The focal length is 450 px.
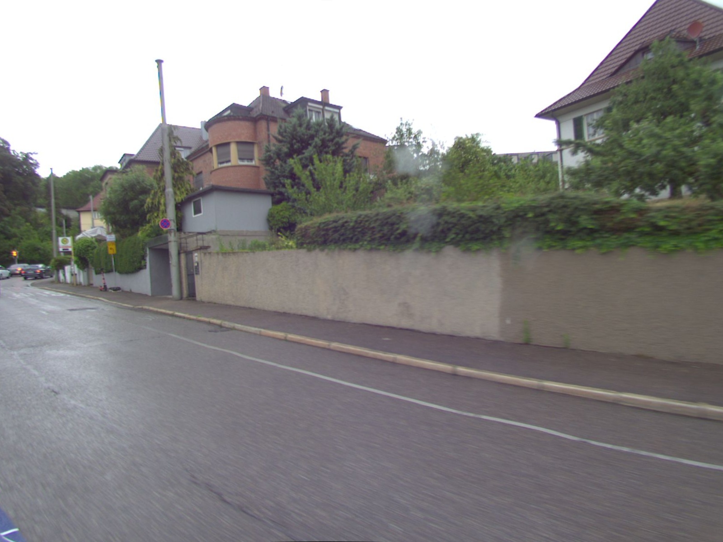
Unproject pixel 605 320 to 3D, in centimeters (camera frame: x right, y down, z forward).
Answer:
(408, 81, 789)

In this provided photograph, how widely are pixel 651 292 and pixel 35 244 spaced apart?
90.8m

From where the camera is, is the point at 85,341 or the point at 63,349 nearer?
the point at 63,349

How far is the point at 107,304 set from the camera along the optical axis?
19119 millimetres

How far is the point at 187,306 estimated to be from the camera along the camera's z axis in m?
16.4

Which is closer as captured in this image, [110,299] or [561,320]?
[561,320]

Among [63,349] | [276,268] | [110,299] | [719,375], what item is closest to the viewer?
[719,375]

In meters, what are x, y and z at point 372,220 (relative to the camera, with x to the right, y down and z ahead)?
(0.25, -1.15, 10.63)

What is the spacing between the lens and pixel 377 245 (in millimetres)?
10514

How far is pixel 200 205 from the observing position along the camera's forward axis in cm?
2182

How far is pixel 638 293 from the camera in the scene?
7.71 m

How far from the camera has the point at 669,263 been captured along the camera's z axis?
24.7 feet

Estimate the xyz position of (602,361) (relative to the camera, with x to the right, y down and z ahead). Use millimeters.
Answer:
(3925, 1441, 7685)

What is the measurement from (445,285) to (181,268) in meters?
12.3

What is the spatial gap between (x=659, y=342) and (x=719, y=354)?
2.43 feet

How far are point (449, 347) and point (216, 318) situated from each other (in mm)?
7369

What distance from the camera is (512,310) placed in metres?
8.67

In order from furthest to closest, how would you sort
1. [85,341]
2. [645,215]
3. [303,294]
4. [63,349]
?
[303,294] > [85,341] > [63,349] > [645,215]

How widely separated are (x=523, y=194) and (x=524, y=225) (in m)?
0.85

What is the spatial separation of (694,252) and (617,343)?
176 centimetres

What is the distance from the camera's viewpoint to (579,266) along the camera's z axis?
8145 millimetres

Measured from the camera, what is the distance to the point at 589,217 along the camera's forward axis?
801 cm
